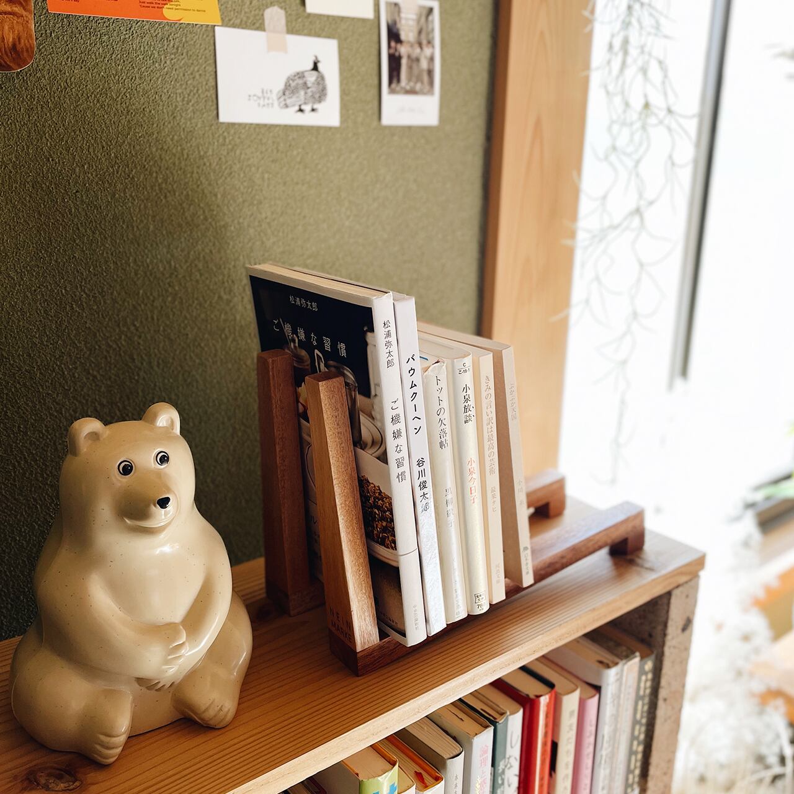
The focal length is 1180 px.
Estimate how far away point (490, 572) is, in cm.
69.2
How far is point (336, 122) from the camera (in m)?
0.78
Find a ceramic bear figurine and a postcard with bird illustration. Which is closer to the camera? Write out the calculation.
Ceramic bear figurine: pixel (128, 596), depth: about 59.4 cm
Postcard with bird illustration: pixel (277, 79), depth: about 75.0 cm
Compare the depths: 59.4 < 75.0
Closer to the camera: ceramic bear figurine
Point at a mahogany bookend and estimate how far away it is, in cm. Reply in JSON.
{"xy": [548, 556], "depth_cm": 74.5}
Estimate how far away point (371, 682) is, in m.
0.66
